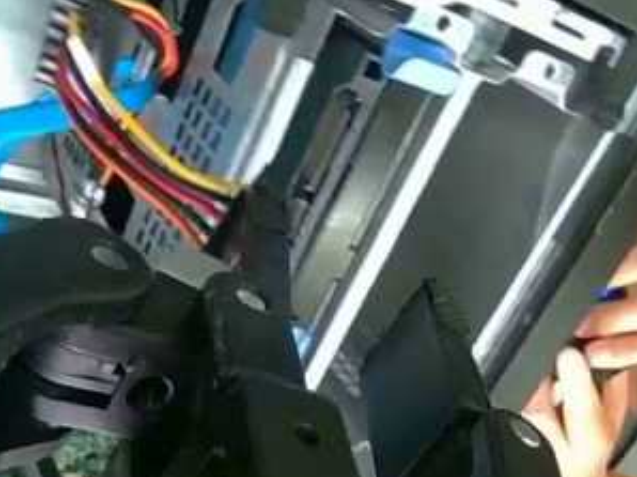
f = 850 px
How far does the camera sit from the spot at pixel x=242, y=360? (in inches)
4.1 inches
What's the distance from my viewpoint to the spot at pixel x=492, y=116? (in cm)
26.1 centimetres
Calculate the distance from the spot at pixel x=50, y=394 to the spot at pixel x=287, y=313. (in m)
0.035 metres
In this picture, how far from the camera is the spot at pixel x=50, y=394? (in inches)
4.0 inches
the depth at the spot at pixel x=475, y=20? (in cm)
19.6 centimetres
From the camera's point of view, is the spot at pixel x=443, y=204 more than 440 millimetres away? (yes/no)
no
